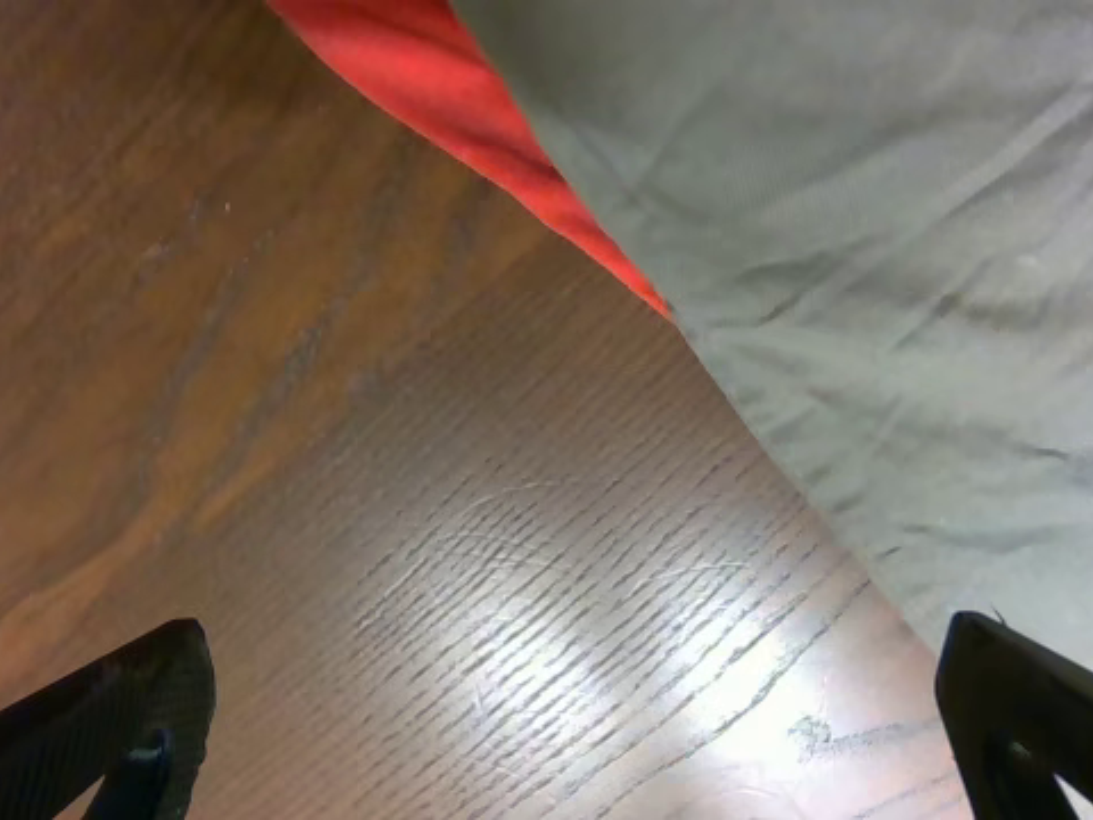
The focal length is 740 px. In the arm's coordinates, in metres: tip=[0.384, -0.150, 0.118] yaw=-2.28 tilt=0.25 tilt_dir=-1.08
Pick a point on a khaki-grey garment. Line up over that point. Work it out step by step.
Khaki-grey garment: pixel (948, 201)
Going straight down, the gripper lands at: (531, 442)
Offset right in the picture ≈ 0.109 m
Offset up in the picture ≈ 0.070 m
Picture right, in the arm's axes = (cos(yaw), sin(yaw)) = (cos(-2.28), sin(-2.28)) = (-0.651, -0.759)
Picture up, in the arm's axes = (-sin(yaw), cos(yaw)) = (0.759, -0.651)
Move = offset right · picture right + offset up · picture up = 0.109 · (-0.651, -0.759) + 0.070 · (0.759, -0.651) = (-0.018, -0.128) m
New position = tip + move = (0.384, -0.150) + (-0.018, -0.128) = (0.366, -0.278) m
Length of the move = √((-0.018)² + (-0.128)²) = 0.129 m
Lined up before moving (within 0.02 m)? 0.129 ≥ 0.02, so no
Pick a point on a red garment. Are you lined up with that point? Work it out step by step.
Red garment: pixel (397, 44)
Going straight down, the gripper lands at: (531, 442)
Offset right in the picture ≈ -0.033 m
Offset up in the picture ≈ 0.106 m
Picture right, in the arm's axes = (cos(yaw), sin(yaw)) = (cos(-2.28), sin(-2.28)) = (-0.651, -0.759)
Picture up, in the arm's axes = (-sin(yaw), cos(yaw)) = (0.759, -0.651)
Move = offset right · picture right + offset up · picture up = -0.033 · (-0.651, -0.759) + 0.106 · (0.759, -0.651) = (0.102, -0.044) m
New position = tip + move = (0.384, -0.150) + (0.102, -0.044) = (0.486, -0.194) m
Length of the move = √(0.102² + (-0.044)²) = 0.111 m
Lined up (within 0.02 m)? 0.111 ≥ 0.02, so no
